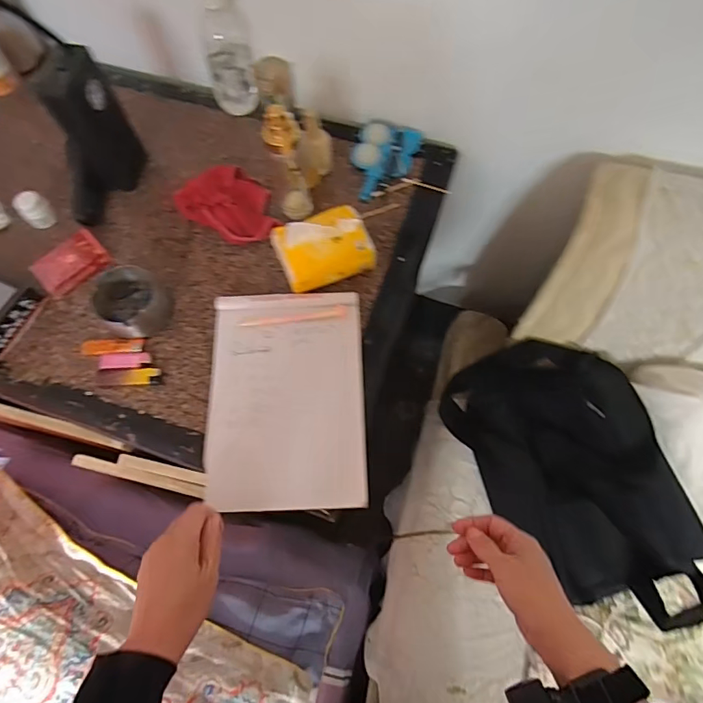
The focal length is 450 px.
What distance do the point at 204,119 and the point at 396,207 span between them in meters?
0.357

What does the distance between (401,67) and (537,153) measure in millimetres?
243

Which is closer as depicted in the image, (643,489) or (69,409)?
(69,409)

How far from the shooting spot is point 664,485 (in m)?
0.688

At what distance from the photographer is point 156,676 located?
1.179 feet

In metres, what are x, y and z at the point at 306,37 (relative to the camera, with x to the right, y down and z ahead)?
(-0.067, -0.474, 0.683)

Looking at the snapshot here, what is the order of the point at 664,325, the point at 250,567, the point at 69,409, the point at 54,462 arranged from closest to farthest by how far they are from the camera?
the point at 69,409, the point at 664,325, the point at 250,567, the point at 54,462

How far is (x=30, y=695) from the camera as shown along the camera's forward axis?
604 millimetres

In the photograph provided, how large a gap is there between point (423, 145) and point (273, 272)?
31.6 centimetres

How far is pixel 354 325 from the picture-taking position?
59.4 cm

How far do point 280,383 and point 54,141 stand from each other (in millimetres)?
570

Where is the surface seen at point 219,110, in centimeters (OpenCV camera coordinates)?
(-21.8, -40.0, 75.0)

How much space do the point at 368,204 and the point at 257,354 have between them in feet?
0.921

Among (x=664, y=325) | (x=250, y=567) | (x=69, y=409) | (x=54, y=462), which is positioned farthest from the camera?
(x=54, y=462)

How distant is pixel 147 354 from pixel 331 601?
504 mm

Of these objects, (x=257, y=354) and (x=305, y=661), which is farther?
(x=305, y=661)

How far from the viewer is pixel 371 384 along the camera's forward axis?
0.575 meters

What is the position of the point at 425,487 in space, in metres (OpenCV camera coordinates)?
(0.136, 0.252, 0.837)

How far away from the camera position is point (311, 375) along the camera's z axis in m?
0.575

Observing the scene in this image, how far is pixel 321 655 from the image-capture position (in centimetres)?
72.8

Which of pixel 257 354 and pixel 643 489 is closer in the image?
pixel 257 354

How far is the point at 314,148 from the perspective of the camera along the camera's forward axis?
64.0 centimetres

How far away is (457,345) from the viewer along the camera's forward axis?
3.171ft
